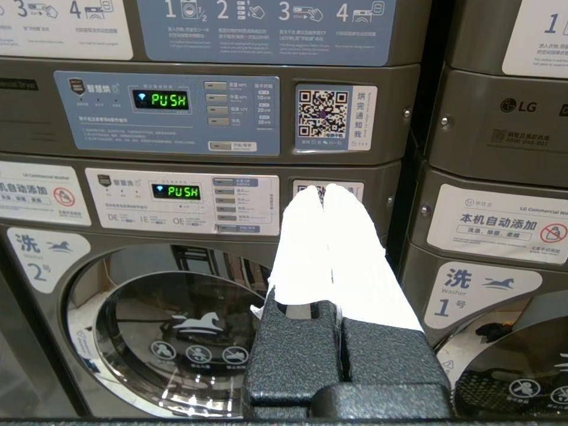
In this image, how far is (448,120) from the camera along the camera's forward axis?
475 mm

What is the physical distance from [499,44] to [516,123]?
9.4cm

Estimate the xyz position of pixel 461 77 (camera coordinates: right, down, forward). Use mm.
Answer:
(208, -159, 443)

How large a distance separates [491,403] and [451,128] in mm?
580

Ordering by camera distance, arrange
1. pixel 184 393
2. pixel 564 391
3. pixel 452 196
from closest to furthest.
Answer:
pixel 452 196
pixel 564 391
pixel 184 393

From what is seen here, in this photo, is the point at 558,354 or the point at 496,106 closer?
the point at 496,106

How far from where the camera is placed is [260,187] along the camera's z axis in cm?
54.4

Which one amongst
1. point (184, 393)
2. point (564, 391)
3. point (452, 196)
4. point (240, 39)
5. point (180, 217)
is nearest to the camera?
point (240, 39)

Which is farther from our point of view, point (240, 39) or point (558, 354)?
point (558, 354)

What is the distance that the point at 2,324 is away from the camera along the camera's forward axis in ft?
2.650

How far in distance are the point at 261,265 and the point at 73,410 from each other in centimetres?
78.5

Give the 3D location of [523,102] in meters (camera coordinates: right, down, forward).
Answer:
(0.273, -0.127, 0.430)

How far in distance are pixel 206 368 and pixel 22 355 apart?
434 mm

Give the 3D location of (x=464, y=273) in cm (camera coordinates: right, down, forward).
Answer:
(27.3, 9.1, 57.4)

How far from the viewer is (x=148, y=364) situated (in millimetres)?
809

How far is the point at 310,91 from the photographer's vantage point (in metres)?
0.470

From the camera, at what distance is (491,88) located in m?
0.430

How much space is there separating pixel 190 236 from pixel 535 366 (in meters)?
0.644

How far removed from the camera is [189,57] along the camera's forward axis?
45.2cm

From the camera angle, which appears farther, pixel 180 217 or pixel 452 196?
pixel 180 217

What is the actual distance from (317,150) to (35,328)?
0.765 metres

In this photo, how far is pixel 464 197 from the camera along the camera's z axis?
511 mm

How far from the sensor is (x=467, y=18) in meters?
0.413
